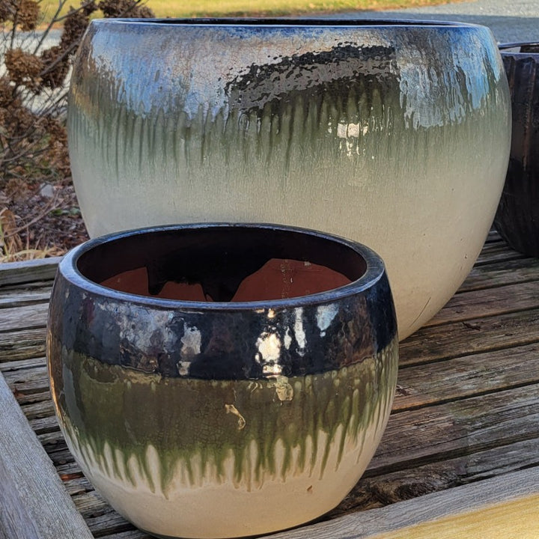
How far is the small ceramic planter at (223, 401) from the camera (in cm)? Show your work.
Endpoints: (48, 382), (397, 382)
Actual span ≈ 32.1 cm
Apparent span = 397 − 48 = 349 px
Focal length ≈ 850 px
Distance from the camera = focal length × actual span / apparent span = 850 × 32.1 / 349 = 78.2 cm
